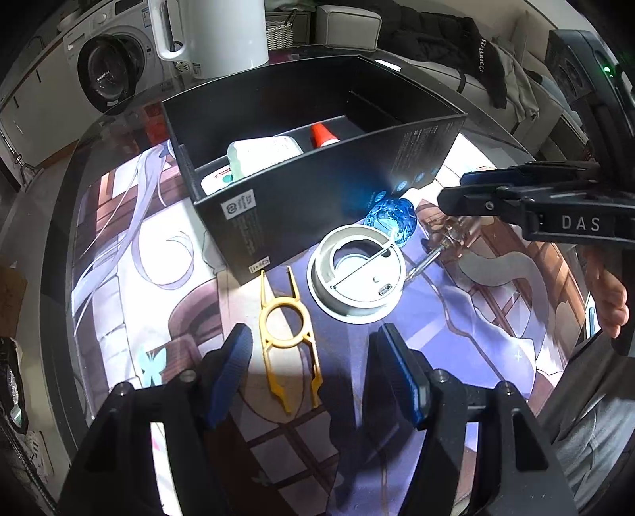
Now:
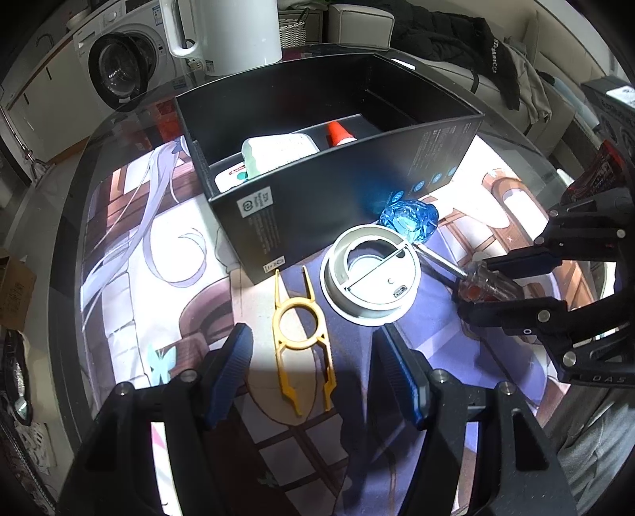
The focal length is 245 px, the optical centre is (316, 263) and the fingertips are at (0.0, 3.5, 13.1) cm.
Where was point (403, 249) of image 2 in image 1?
[389, 249]
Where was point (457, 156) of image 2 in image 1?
[439, 155]
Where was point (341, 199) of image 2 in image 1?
[325, 200]
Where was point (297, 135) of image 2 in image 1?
[282, 138]
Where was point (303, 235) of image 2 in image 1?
[288, 236]
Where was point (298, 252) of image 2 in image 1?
[283, 252]
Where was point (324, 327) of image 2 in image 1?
[309, 325]
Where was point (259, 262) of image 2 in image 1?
[245, 264]
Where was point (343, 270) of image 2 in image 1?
[330, 270]
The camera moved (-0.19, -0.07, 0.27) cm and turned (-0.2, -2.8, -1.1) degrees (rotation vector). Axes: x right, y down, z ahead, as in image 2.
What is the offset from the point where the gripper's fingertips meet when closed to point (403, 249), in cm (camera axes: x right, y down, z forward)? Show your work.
Match in image 1: (389, 249)
Lens distortion: small
With the camera's turn undone = (389, 249) rotated by (0.2, 2.8, 1.1) degrees = (403, 249)
Shift in x = 403 - 403 = 0 px, too small to triangulate
Depth: about 12.8 cm
Right of the camera: about 4.8 cm
Down from the camera: about -0.8 cm
From the fingertips = (right, down, depth) - fingertips = (4.8, -0.8, 12.8) - (0.0, 3.5, 13.1) = (4.8, -4.3, -0.3) cm
Between the fingers? no
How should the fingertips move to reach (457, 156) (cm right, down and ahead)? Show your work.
Match in image 1: (439, 155)
Lens distortion: too large to triangulate
Depth: about 14.0 cm
Right of the camera: about 10.0 cm
Down from the camera: about -7.6 cm
From the fingertips = (right, down, depth) - fingertips = (10.0, -7.6, 14.0) - (0.0, 3.5, 13.1) = (10.0, -11.1, 0.9) cm
Between the fingers? no
